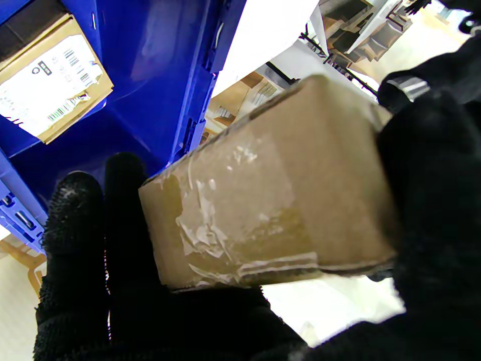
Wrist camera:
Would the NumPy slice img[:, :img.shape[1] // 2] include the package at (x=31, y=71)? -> Yes
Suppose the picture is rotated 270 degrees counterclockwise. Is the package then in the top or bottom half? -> Top
